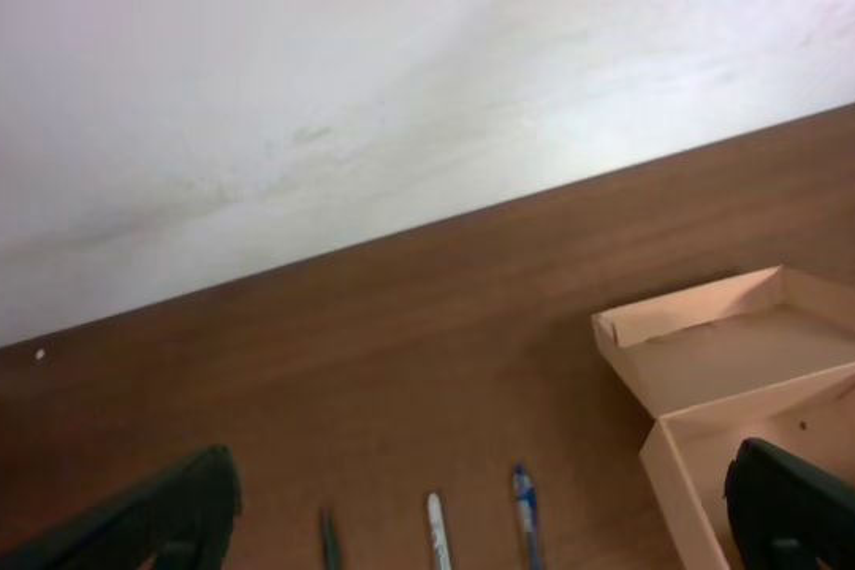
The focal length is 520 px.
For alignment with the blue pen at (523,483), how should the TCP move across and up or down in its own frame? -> It's 3.2 centimetres to the right and 29.2 centimetres down.
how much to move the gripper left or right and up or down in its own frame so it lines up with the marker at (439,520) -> In the gripper frame, pointing the fingers straight at the marker at (439,520) calls for a shift of 4.3 centimetres to the left and 31.4 centimetres down.
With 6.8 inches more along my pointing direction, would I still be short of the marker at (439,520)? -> Yes.
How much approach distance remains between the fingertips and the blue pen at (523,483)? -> Something like 26.7 centimetres.
